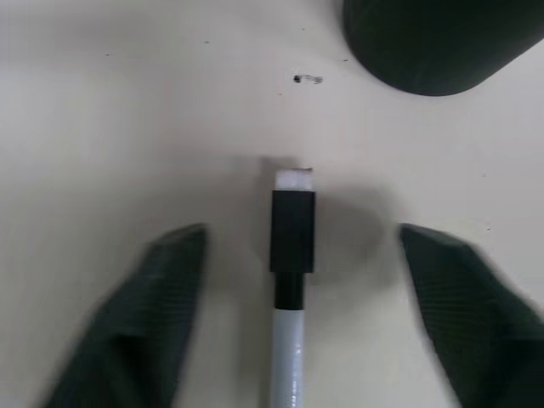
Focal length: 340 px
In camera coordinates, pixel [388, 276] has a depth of 10.0 cm.
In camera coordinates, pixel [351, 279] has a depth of 9.9 cm.
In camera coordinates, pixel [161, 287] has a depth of 6.8 cm.
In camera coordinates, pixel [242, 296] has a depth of 9.6 cm.
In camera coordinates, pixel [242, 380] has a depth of 9.2 cm.
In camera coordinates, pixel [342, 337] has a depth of 9.5 cm.
